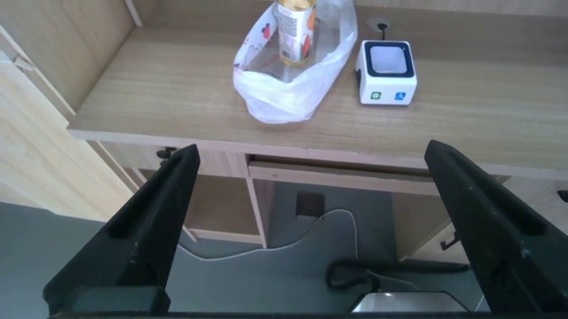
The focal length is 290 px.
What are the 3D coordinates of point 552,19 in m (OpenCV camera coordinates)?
(0.679, -0.369, 0.733)

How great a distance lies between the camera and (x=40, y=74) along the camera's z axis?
0.516 metres

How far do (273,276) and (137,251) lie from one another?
1.077 m

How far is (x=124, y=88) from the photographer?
596 millimetres

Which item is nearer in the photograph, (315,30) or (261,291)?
(315,30)

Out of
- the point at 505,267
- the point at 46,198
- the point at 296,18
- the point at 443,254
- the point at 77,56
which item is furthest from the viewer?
the point at 46,198

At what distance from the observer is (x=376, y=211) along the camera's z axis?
122.0 cm

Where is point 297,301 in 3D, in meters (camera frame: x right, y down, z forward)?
(0.058, 0.478, 1.041)

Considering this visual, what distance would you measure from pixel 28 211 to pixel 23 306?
1.342 feet

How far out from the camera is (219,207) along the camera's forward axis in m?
1.102

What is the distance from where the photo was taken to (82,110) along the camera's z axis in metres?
0.564

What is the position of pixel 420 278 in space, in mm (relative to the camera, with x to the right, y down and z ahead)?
(510, 413, 1079)

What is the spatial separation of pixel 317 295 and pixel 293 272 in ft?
0.379

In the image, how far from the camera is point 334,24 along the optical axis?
0.670m

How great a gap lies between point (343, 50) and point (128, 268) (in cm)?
59.1

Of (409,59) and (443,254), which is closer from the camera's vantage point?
(409,59)

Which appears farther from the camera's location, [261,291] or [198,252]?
[198,252]

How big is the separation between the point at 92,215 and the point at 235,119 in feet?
2.814

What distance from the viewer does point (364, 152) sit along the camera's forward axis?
0.506 meters

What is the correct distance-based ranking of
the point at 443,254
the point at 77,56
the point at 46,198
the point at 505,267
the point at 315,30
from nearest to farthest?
the point at 505,267
the point at 77,56
the point at 315,30
the point at 443,254
the point at 46,198

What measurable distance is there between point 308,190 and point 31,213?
1179 millimetres

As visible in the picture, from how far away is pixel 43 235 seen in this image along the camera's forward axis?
119.6cm

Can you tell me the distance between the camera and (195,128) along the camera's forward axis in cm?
53.8
